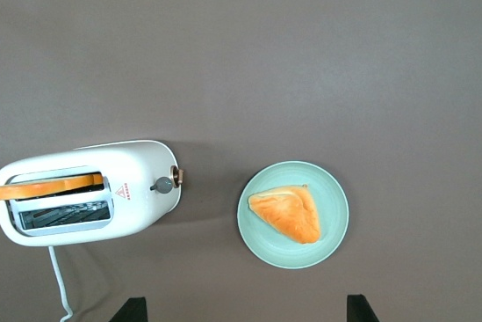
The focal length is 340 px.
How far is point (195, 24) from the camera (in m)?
0.59
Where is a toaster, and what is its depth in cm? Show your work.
Location: (140, 188)
Opposite edges: (81, 148), (96, 240)
Apparent size = √((96 - 81)² + (240 - 148)²) = 93 px
Actual size ≈ 13.1 cm
Depth = focal length · actual size / apparent size = 340 · 13.1 / 93 = 47.9 cm
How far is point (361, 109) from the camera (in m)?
0.60
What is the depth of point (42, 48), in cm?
59.5
